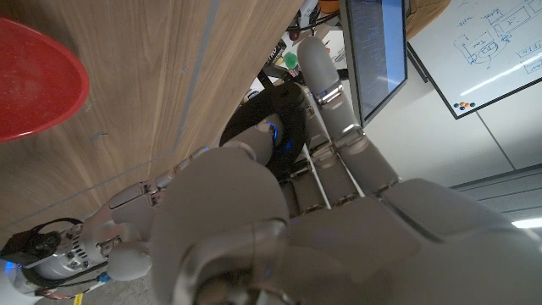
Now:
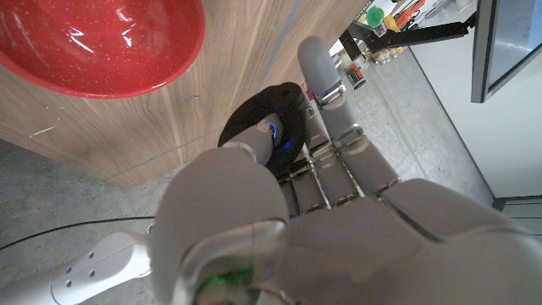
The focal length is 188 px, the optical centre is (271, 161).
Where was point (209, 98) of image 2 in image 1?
[123, 135]
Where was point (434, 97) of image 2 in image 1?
hidden
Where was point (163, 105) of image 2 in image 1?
[58, 145]
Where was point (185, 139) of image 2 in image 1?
[100, 178]
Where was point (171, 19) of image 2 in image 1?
[48, 68]
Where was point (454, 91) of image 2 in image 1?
hidden
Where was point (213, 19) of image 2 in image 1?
[109, 65]
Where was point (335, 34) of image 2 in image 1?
[250, 75]
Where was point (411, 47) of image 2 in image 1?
hidden
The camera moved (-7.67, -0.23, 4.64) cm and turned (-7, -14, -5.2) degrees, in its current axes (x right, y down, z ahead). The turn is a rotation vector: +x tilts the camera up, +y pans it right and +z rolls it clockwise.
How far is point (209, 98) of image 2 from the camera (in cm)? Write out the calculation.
Match in image 1: (123, 135)
Lens distortion: small
With the camera's turn undone = (123, 135) rotated by (7, 14, 5.2) degrees = (187, 106)
Parallax in x = 187 - 209 = -22 px
Pixels from centre = 187 - 271 = -84 px
Depth = (focal length * move right - pixels from centre * move ahead) / parallax = (188 * (-7.67) - (-84) * 4.64) / (-22) = (-1441.96 - (-389.76)) / (-22) = -1052.2 / (-22) = 47.8 cm
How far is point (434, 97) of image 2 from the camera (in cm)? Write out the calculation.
Match in image 1: hidden, so can't triangulate
Depth by eye ≈ 182.9 cm
